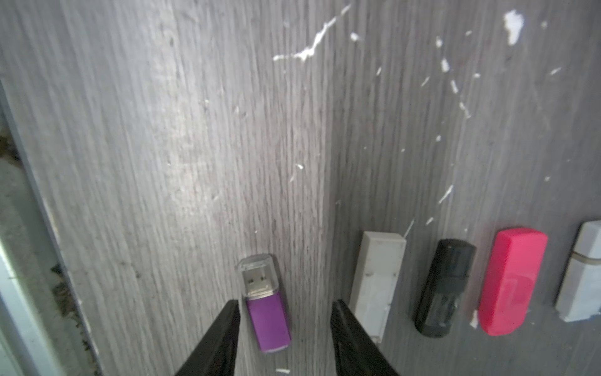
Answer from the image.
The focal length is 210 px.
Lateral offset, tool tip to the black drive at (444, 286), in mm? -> 75 millimetres right, approximately.
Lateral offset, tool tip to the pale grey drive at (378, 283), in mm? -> 42 millimetres right, approximately.
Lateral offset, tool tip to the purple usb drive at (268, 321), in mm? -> 11 millimetres left, approximately.
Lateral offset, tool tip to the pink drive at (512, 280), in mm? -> 109 millimetres right, approximately.
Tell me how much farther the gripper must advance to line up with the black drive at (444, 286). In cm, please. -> 1.0 centimetres forward.
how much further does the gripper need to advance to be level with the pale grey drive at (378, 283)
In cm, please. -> 0.9 centimetres forward.
